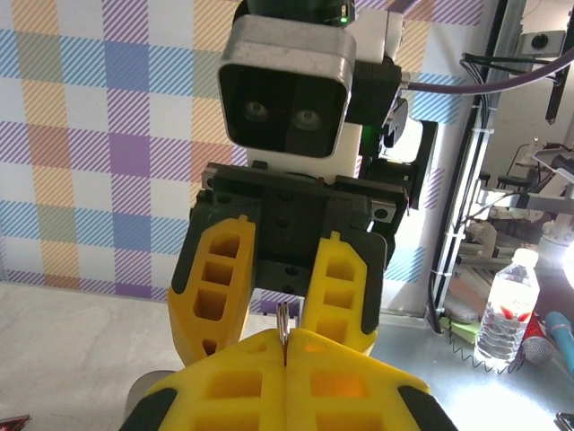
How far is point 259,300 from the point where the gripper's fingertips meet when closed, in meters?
0.748

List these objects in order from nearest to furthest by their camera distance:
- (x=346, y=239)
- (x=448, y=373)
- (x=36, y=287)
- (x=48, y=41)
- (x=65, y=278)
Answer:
1. (x=346, y=239)
2. (x=448, y=373)
3. (x=48, y=41)
4. (x=36, y=287)
5. (x=65, y=278)

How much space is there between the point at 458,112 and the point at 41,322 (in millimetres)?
886

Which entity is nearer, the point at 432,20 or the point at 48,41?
the point at 432,20

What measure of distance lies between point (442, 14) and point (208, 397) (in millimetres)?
757

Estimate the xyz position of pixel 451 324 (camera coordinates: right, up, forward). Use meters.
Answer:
(0.359, -0.228, 0.741)

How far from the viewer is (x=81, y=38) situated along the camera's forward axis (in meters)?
0.680

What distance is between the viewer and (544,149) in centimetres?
57.9

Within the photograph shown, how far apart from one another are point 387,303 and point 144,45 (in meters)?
0.749

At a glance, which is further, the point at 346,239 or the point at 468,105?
the point at 468,105

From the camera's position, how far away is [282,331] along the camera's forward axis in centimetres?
8.7

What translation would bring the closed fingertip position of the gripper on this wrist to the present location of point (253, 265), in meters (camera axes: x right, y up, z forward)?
(-0.013, 0.014, 0.064)

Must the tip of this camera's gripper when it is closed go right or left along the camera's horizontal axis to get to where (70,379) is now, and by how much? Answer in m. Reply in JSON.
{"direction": "left", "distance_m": 0.325}

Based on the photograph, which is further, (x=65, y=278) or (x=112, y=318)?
(x=65, y=278)

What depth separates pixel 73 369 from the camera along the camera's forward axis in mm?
553

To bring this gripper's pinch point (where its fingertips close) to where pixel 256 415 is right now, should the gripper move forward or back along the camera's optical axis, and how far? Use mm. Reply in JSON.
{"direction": "back", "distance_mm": 35}

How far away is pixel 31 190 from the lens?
783 millimetres

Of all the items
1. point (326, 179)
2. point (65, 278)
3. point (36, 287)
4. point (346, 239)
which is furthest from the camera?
point (65, 278)

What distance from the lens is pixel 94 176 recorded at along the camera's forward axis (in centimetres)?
76.6

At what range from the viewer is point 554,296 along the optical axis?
0.891m

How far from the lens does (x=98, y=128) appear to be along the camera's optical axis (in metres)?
0.734

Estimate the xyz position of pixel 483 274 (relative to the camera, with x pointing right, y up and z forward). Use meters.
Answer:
(0.619, -0.176, 1.071)

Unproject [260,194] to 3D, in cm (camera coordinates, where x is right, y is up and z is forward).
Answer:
(-1.0, 1.0, 15.7)

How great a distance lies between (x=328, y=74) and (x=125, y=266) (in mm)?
834

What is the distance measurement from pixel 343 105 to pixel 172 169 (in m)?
0.689

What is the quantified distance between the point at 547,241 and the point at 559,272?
17.8cm

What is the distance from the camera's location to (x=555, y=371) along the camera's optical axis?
66.6 cm
